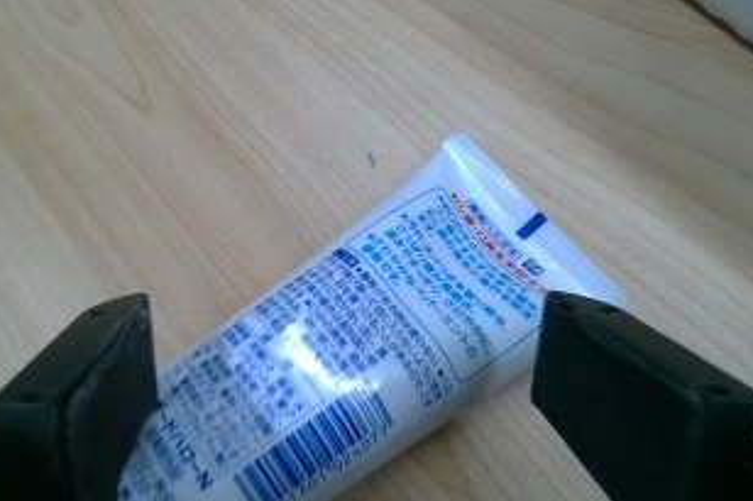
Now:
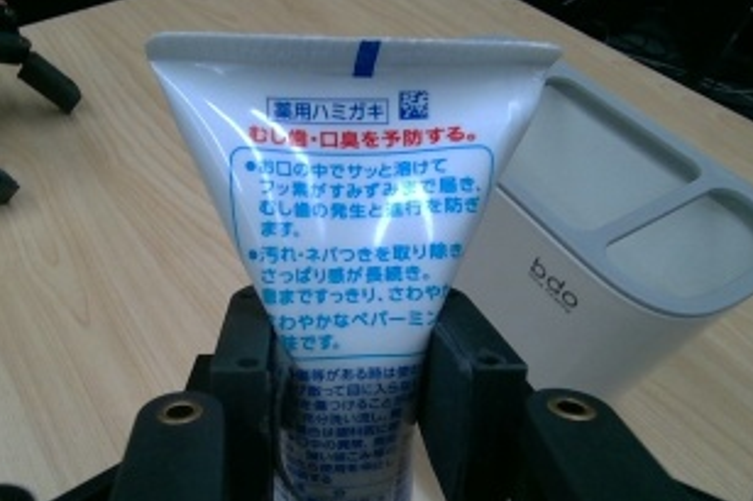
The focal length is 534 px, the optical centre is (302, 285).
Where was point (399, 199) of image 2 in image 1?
moved
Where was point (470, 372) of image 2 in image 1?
on the gripper
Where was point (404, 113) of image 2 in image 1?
moved
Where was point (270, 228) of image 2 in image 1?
moved
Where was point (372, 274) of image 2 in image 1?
moved
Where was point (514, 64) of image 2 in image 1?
moved
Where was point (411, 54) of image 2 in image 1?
moved
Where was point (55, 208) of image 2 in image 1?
out of view
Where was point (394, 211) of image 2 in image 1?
moved
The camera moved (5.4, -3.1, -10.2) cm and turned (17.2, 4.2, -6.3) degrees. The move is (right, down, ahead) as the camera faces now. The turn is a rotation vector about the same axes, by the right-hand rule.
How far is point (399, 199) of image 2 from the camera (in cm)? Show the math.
Same point in image 1: it moved, so can't triangulate
Estimated depth: about 8.0 cm
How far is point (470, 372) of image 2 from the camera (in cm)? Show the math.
Same point in image 1: it moves with the camera, so can't triangulate
Estimated depth: about 7.3 cm
